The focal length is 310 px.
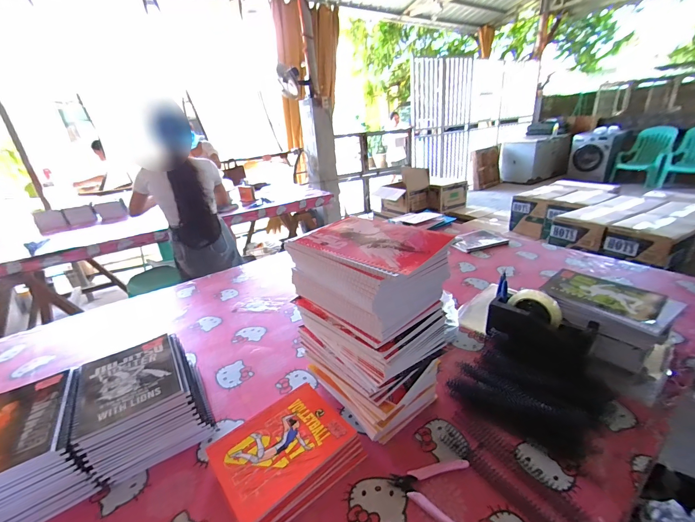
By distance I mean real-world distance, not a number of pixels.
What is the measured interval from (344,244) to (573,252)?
42.75 inches

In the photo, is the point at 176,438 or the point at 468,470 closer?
the point at 468,470

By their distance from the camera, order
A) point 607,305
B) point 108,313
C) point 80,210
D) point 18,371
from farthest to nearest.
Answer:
point 80,210
point 108,313
point 18,371
point 607,305

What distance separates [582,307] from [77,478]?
946 millimetres

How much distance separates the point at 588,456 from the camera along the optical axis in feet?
1.548

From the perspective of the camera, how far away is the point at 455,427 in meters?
0.545

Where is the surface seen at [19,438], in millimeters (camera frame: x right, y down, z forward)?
(-477, 258, 455)

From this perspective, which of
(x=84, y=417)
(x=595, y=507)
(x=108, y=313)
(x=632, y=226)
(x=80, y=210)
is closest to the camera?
(x=595, y=507)

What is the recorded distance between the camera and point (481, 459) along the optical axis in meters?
0.493

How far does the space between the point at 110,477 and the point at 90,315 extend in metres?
0.723

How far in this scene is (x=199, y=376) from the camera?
702 mm

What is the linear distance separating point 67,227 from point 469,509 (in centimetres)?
276.2

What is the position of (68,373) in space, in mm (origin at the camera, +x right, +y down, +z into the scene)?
(-516, 207, 578)

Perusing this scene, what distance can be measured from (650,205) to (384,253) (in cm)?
267.3

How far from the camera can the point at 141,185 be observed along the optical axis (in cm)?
157.0

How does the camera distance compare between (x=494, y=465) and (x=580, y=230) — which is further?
(x=580, y=230)

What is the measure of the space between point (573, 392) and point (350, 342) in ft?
1.527

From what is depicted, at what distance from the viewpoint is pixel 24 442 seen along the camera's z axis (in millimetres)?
447

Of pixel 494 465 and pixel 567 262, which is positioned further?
pixel 567 262

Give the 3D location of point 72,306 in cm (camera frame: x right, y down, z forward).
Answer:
(-164.4, 27.5, 187.2)

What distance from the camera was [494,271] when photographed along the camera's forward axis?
107.5 centimetres

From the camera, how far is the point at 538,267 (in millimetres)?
1092

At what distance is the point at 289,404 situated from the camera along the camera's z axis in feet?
1.871
